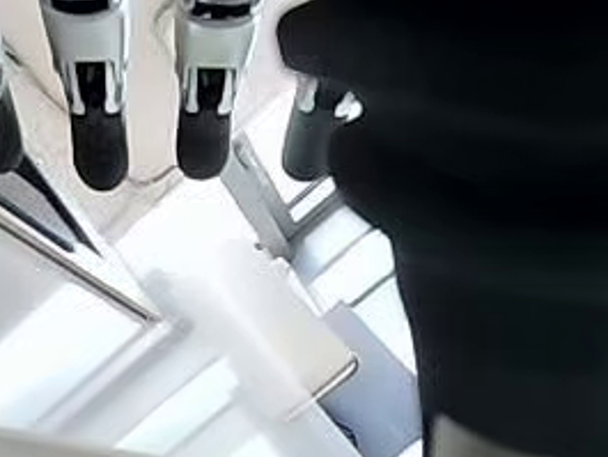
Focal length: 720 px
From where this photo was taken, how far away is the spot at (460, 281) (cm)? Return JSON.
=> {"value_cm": 6.4}
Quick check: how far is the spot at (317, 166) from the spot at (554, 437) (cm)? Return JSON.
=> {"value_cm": 11.4}
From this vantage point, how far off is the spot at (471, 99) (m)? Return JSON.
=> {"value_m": 0.057}
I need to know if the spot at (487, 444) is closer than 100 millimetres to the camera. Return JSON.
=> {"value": true}
